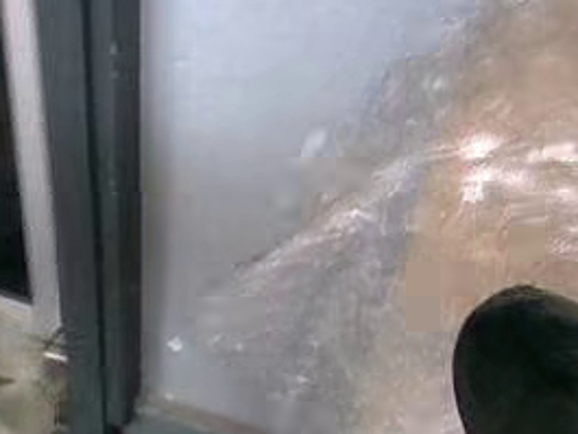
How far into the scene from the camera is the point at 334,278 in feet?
0.620

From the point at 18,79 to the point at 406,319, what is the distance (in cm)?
83.1

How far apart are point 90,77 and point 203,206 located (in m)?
0.171

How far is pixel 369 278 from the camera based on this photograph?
0.181 m

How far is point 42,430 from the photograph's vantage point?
35.3 cm

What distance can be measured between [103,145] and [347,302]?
673 millimetres

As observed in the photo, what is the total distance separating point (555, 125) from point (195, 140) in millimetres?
716

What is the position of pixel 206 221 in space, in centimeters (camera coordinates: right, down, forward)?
(-8.3, 0.4, 88.8)

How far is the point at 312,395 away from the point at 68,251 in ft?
2.397

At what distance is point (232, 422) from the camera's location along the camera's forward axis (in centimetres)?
98.7

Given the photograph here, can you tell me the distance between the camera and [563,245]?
148 mm

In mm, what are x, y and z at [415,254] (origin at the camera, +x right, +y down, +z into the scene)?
(23, 7, 170)

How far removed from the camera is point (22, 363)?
0.375 meters

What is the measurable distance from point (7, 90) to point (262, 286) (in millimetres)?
834

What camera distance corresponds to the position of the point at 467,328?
10.9cm

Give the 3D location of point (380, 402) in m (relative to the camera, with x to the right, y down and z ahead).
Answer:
(0.019, 0.038, 0.188)

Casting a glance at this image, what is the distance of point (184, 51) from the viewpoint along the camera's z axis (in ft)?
2.646

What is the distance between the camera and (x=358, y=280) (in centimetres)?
18.4
